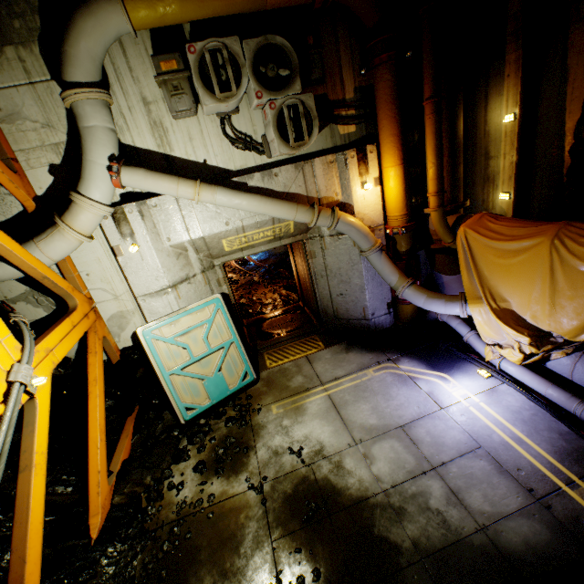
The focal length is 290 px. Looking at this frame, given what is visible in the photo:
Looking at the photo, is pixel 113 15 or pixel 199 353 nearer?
pixel 113 15

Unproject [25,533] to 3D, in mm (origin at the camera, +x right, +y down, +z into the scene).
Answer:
(-2683, 2426, 2936)

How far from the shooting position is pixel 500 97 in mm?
5281

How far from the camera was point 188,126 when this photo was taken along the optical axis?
5078 mm

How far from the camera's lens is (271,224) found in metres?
5.84

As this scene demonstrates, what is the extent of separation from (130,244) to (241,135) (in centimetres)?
276

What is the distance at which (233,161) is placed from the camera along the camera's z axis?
17.8 ft

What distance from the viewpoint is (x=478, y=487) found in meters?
3.54

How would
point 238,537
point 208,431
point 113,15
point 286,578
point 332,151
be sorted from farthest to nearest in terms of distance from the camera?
point 332,151 → point 208,431 → point 113,15 → point 238,537 → point 286,578

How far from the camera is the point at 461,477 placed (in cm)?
369

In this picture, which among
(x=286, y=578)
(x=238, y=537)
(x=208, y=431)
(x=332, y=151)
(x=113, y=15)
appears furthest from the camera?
(x=332, y=151)

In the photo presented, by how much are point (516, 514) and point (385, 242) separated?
4.71m

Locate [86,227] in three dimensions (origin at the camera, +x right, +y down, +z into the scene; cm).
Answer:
(-323, -101, 458)

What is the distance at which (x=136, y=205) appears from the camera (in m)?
4.91

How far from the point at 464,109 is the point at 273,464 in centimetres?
763

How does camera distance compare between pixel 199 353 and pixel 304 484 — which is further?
pixel 199 353

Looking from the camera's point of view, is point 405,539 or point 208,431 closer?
point 405,539

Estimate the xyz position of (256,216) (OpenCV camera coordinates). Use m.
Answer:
(-0.67, -1.44, 5.58)

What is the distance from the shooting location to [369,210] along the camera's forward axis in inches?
235

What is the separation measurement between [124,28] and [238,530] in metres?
6.93

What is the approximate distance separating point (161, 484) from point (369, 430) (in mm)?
3313

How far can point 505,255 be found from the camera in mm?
4609

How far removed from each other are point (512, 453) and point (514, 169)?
4854 mm
